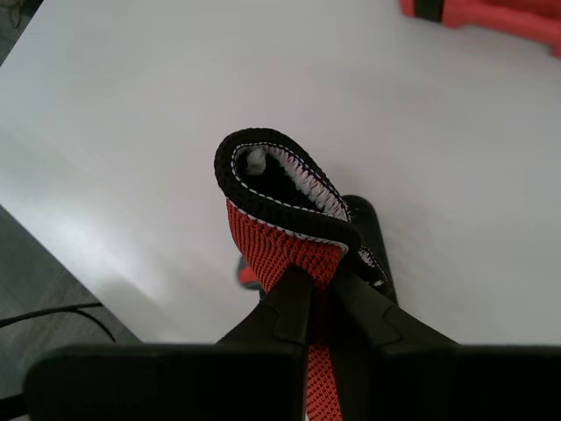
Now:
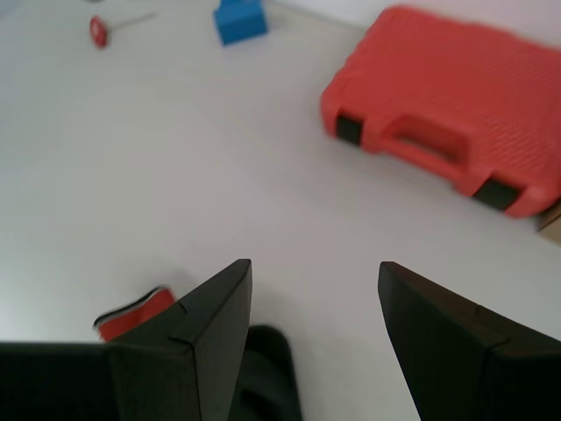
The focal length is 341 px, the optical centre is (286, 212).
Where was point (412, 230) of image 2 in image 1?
[501, 102]
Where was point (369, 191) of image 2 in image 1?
[453, 68]
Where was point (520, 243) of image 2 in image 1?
out of view
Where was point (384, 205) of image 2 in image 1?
[469, 80]
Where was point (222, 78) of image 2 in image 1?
out of view
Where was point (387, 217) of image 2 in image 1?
[473, 92]
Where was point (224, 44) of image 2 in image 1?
out of view
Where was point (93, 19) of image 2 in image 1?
out of view
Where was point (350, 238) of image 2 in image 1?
[433, 117]
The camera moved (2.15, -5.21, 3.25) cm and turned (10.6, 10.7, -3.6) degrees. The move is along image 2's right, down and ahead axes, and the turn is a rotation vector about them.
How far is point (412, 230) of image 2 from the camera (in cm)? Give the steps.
In image 1: (501, 102)
Lens distortion: small
Corrected for the turn = (501, 102) rotated by (-10.6, -10.7, 3.6) degrees = (418, 185)
Disparity in y = 185 − 230 = -45 px
Pixels from centre = 185 − 212 = -27 px
Depth = (focal length × move down − pixels from centre × move ahead) / disparity = (341 × (-5.21) − (-27) × 3.25) / (-45) = (-1776.61 − (-87.75)) / (-45) = -1688.86 / (-45) = 37.5 cm
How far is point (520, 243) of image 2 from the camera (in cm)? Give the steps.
In image 1: out of view, so can't triangulate
Depth by eye ≈ 34.8 cm
